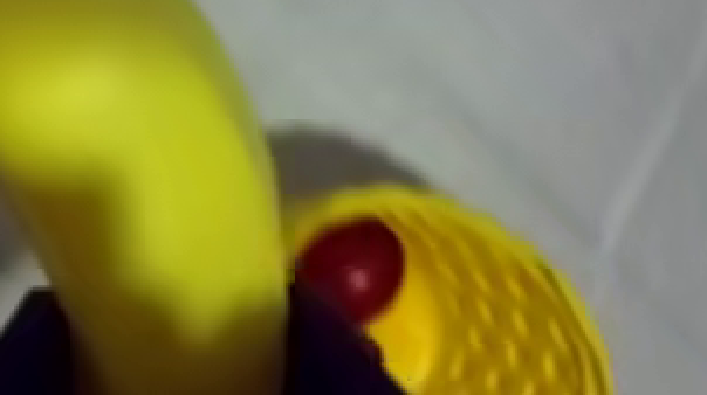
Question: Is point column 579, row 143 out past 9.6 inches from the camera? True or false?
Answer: true

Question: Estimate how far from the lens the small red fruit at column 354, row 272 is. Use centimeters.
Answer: about 36.3 centimeters

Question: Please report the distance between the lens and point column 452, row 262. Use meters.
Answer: about 0.383 meters

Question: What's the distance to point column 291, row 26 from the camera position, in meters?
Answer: about 0.378 meters

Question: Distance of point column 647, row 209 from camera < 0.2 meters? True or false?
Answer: false

